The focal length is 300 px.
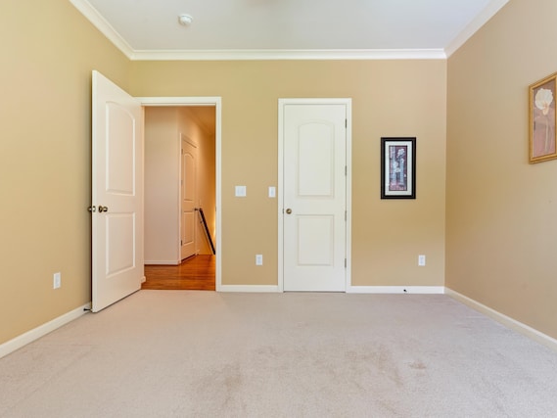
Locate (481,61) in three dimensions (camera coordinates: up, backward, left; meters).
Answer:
(1.34, -2.67, -1.83)

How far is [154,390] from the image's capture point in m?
1.49

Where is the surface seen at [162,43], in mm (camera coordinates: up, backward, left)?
(1744, -3109, 1218)

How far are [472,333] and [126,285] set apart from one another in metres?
3.13

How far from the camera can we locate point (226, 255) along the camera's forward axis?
10.8ft

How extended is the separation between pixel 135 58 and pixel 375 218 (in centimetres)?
323

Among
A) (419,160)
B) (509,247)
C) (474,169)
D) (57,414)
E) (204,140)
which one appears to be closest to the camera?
(57,414)

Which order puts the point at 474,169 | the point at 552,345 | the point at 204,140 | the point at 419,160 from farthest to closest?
the point at 204,140 > the point at 419,160 > the point at 474,169 > the point at 552,345

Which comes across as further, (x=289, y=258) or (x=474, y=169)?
(x=289, y=258)

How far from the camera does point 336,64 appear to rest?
327 cm

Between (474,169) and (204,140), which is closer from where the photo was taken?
(474,169)

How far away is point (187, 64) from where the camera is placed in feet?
10.8

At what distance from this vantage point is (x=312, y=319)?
2473 mm

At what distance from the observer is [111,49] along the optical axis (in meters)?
2.95

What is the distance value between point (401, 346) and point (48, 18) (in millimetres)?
3451

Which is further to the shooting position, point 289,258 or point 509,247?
point 289,258

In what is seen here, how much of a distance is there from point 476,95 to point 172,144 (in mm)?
4238

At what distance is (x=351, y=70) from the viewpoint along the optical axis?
3272 millimetres

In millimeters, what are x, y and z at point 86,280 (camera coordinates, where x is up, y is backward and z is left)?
(-634, -2620, 1705)

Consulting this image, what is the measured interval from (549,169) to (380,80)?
1861 mm

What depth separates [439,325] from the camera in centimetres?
236

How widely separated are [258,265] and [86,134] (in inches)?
82.2

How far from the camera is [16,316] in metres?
1.92
